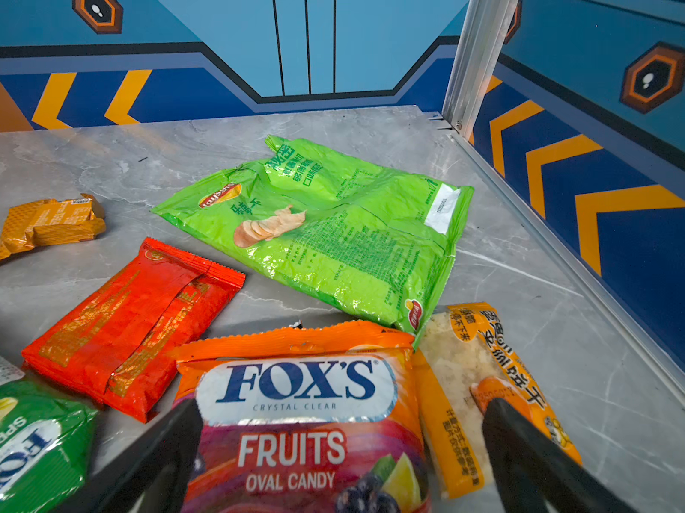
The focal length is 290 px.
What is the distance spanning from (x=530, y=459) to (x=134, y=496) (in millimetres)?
95

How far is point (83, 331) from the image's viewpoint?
0.557ft

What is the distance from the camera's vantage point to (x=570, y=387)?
0.585 feet

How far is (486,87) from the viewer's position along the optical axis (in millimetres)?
409

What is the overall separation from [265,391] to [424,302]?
0.114 meters

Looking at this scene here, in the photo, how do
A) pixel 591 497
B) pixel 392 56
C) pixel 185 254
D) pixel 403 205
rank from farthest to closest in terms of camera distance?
1. pixel 392 56
2. pixel 403 205
3. pixel 185 254
4. pixel 591 497

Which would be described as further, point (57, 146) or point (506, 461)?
point (57, 146)

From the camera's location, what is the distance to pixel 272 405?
0.445 ft

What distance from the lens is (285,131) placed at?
0.369 m

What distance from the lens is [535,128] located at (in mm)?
343

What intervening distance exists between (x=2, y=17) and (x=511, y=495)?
1.778ft

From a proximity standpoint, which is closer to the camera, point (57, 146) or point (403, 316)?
point (403, 316)

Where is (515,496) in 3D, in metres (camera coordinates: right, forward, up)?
(0.048, 0.081, -0.062)

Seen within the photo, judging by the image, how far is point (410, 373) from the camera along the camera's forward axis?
158mm

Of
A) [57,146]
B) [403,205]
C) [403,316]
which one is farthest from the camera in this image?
[57,146]

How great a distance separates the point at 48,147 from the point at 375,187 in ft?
1.242

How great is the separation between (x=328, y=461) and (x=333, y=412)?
0.018 meters

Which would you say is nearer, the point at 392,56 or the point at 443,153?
the point at 443,153

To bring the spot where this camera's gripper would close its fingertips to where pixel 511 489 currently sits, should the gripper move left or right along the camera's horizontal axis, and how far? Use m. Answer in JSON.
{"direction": "right", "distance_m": 0.049}

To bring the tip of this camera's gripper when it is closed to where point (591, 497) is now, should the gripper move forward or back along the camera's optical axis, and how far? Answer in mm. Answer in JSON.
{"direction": "back", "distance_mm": 36}

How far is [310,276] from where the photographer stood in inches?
7.64

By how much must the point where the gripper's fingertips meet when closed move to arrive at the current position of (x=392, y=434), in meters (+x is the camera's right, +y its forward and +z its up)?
(0.024, 0.036, -0.027)

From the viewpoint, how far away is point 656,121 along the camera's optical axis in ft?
0.765

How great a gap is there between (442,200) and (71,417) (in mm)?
286

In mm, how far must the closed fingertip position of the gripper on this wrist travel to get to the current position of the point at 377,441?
46

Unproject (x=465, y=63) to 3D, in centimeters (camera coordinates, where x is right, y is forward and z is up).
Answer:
(17.5, 40.5, 25.8)

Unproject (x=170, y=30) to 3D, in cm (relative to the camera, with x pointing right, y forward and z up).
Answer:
(-20.1, 32.8, 24.7)
